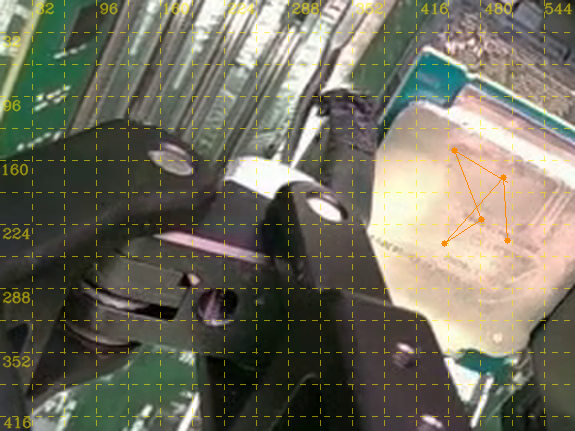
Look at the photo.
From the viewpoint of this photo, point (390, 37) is 16.7 cm away.
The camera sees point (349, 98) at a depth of 14.5 cm.
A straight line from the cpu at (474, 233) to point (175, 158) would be 5.7 cm long.
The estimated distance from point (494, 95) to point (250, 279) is 5.5 cm.
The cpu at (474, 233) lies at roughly 14.3 cm from the camera.
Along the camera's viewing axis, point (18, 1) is 17.8 cm out.
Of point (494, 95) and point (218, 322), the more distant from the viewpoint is point (494, 95).
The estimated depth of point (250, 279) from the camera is 10.5 cm.
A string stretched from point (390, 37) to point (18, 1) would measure 7.3 cm.
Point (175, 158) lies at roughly 10.9 cm from the camera.
